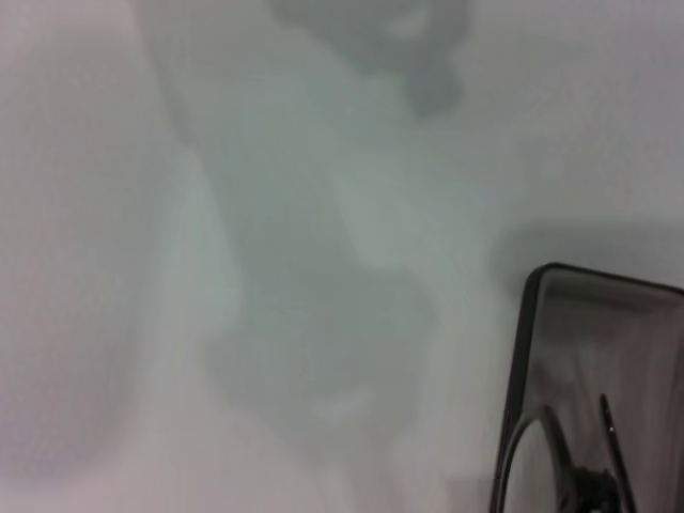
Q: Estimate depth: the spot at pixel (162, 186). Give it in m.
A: 0.254 m
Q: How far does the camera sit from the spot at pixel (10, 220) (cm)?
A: 24.6 cm
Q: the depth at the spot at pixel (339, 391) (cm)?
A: 25.2 cm
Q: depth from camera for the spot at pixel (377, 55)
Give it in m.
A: 0.270 m
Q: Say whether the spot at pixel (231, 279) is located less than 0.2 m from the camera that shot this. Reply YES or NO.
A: NO
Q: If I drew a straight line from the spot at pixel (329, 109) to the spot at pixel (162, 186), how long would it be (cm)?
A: 7.3 cm
